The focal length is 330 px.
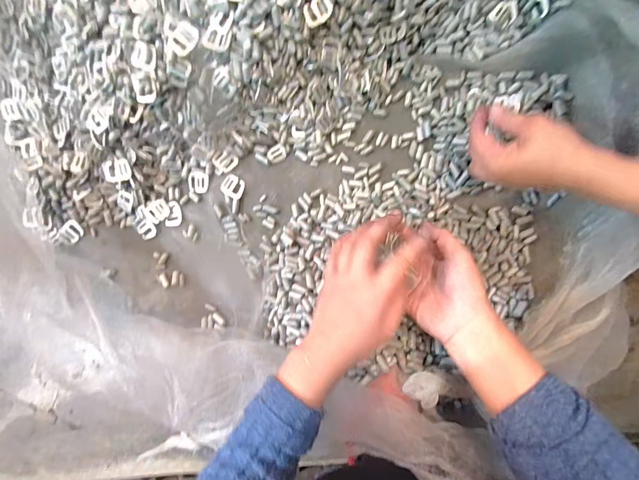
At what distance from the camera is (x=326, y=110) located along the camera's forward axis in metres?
0.441

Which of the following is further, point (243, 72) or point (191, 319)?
point (191, 319)

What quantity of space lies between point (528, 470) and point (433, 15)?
19.82 inches

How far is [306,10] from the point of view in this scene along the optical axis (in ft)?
1.289

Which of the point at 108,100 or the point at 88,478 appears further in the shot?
the point at 88,478

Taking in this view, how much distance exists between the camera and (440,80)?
447mm

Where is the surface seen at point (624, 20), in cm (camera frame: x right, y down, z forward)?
(34.6, -24.9, 37.8)

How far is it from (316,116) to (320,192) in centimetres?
10.1

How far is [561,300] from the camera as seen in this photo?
0.361 meters

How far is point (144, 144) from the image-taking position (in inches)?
18.46

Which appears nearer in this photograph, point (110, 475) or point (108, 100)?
point (108, 100)

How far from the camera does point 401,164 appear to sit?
1.489 ft

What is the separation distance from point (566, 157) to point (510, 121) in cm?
6.2

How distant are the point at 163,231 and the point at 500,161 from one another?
1.447ft

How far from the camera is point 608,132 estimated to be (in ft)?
1.301

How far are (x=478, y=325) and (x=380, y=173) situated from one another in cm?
24.1

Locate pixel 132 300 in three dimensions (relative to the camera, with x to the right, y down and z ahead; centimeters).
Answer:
(-27.5, 8.8, 49.1)

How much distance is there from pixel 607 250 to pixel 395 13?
378mm

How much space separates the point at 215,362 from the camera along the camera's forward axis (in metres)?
0.397

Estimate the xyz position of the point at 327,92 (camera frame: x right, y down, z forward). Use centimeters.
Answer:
(1.0, -19.3, 43.7)

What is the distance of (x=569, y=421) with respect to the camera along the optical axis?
0.256 metres
